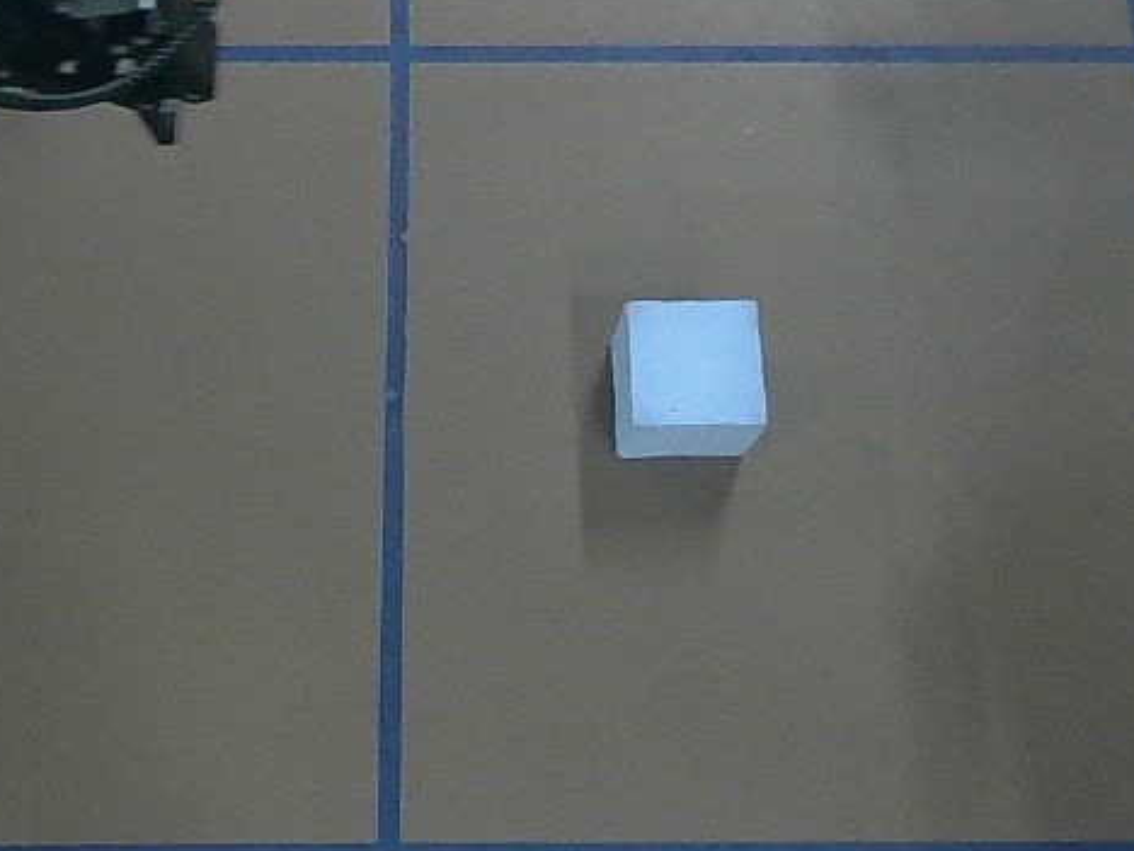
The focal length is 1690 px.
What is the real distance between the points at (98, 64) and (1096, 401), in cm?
52.6
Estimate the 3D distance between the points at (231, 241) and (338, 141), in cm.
7.7
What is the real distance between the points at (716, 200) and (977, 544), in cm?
21.1
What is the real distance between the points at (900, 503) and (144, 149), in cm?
41.8
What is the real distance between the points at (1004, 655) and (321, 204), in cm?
39.5
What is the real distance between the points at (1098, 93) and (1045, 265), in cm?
10.6
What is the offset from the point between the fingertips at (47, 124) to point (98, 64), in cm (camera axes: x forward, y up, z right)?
-6.8, 1.5, 3.3
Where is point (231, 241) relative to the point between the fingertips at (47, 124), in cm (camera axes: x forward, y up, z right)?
21.4, -4.3, 4.4
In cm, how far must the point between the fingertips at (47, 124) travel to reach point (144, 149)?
23.1
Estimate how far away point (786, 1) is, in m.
0.92
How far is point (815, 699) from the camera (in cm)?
78.5
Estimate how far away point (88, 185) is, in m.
0.87
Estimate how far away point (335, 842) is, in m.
0.76
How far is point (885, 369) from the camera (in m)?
0.84
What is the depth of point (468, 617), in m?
0.79
